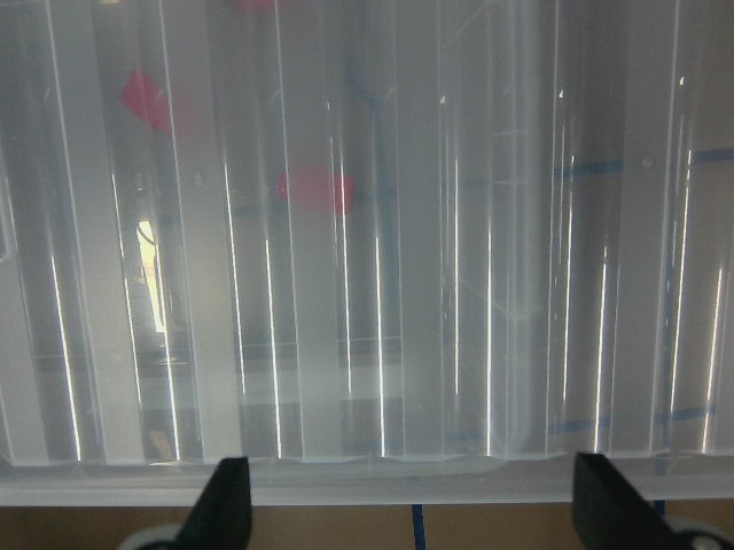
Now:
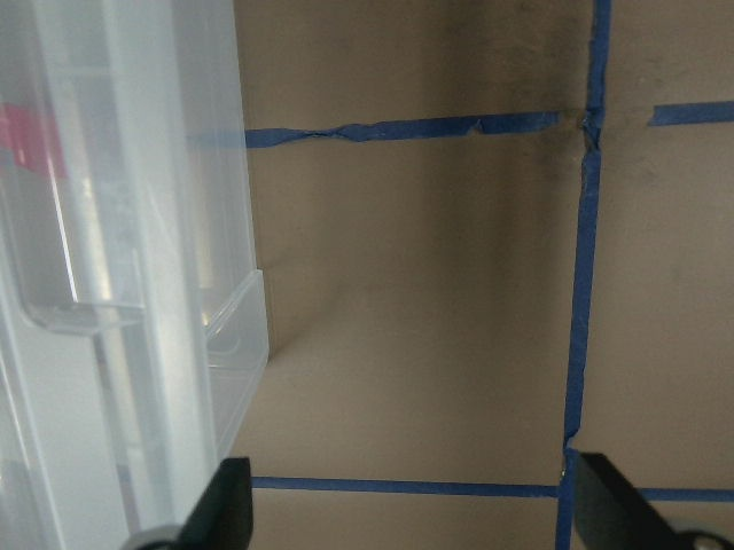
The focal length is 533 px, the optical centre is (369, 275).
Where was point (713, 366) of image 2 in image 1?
out of view
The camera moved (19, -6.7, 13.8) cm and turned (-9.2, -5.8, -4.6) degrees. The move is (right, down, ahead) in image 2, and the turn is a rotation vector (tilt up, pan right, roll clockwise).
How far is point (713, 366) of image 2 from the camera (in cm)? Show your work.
In image 1: out of view, so can't triangulate
Estimated depth ≈ 31.2 cm
